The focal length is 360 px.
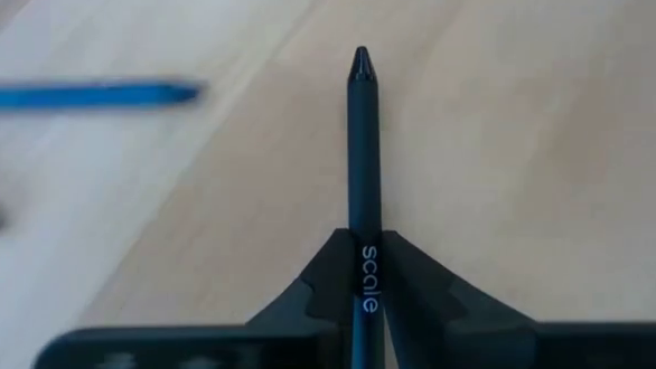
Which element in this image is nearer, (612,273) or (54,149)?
(612,273)

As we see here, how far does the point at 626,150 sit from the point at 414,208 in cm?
6.8

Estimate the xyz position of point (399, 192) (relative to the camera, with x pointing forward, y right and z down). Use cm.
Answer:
(10.9, 2.1, 0.3)

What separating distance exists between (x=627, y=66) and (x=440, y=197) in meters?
0.08

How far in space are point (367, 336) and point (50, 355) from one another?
7.5 centimetres

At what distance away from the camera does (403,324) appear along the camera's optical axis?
8.4cm

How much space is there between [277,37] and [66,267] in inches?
3.98

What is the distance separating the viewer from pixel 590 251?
103mm

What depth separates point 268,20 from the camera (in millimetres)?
128

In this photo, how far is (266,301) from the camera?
0.351ft

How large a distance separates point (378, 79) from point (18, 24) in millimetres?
135

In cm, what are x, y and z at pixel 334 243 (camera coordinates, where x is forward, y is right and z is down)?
(9.6, 0.2, 1.5)

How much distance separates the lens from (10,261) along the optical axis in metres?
0.12

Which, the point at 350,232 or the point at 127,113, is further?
the point at 127,113

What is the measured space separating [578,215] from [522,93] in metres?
0.04

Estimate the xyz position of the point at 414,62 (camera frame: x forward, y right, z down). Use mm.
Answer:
(120, 29, -41)

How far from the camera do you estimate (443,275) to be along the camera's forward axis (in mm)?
76

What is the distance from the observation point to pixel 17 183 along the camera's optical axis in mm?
122

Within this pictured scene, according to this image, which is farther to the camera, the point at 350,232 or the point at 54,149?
the point at 54,149

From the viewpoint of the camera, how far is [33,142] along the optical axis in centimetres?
12.5

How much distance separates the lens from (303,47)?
12.5 centimetres
